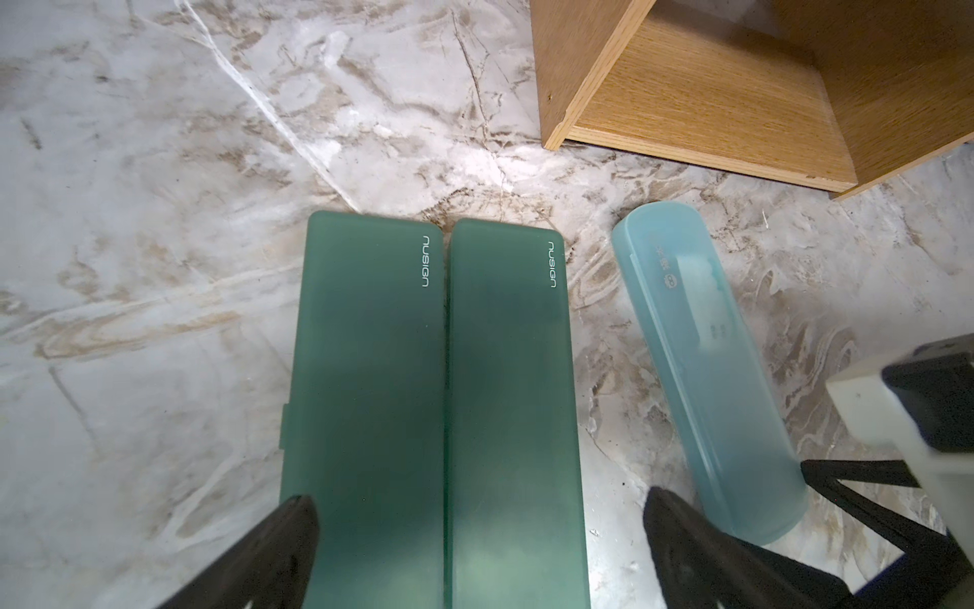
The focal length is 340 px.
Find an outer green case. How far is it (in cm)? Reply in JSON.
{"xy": [363, 413], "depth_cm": 15.3}
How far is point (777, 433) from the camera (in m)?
0.224
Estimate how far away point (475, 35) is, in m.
0.254
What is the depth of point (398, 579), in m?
0.143
